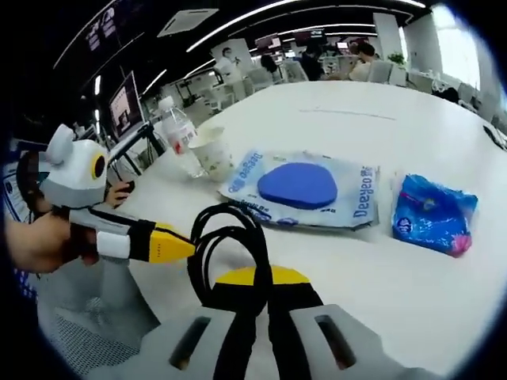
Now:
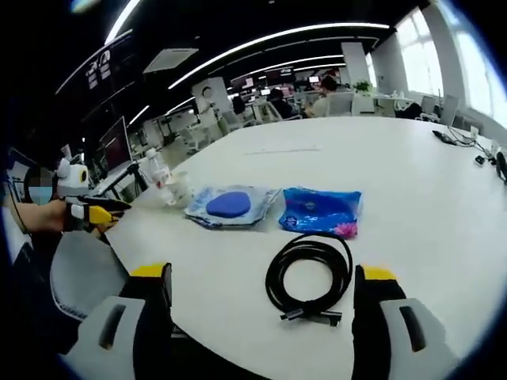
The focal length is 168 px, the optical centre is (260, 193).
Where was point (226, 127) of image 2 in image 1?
[252, 87]
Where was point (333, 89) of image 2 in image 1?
[372, 55]
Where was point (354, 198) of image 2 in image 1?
[470, 202]
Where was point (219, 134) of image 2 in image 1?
[244, 95]
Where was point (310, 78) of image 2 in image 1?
[339, 44]
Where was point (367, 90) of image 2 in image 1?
[402, 63]
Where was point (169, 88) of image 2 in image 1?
[187, 51]
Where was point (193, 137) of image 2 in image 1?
[216, 97]
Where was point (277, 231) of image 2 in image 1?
[388, 240]
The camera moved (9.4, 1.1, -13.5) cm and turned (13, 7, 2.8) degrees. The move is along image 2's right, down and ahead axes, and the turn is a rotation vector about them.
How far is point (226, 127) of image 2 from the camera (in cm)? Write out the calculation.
Match in image 1: (252, 87)
Lens distortion: too large to triangulate
Estimated depth ≈ 325.3 cm
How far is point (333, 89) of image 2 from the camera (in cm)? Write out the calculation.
Match in image 1: (372, 55)
Lens distortion: too large to triangulate
Estimated depth ≈ 164.0 cm
